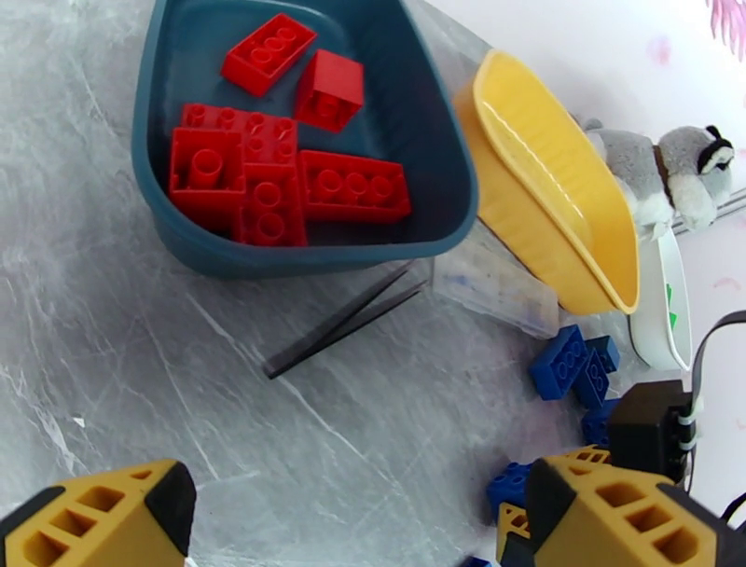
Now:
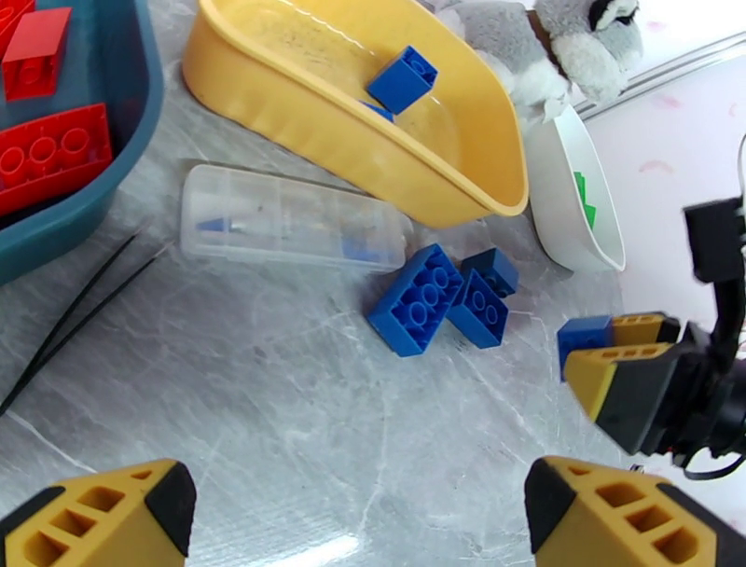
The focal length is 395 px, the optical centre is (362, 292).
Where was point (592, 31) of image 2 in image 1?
[698, 174]
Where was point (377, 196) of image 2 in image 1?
[546, 283]
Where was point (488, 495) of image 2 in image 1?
hidden
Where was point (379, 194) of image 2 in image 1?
[547, 282]
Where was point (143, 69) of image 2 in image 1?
[459, 161]
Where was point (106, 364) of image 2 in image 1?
[373, 358]
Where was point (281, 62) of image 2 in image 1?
[527, 181]
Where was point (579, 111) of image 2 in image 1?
[672, 226]
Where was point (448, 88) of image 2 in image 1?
[590, 204]
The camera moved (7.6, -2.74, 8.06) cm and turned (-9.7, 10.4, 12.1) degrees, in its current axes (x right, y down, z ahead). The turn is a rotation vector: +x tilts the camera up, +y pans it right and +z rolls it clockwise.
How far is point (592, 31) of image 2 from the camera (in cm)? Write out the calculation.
In image 1: (698, 174)
Lens distortion: too large to triangulate
Depth ≈ 21.3 cm
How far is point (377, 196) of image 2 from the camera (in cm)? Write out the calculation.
In image 1: (546, 283)
Lens distortion: too large to triangulate
Depth ≈ 23.4 cm
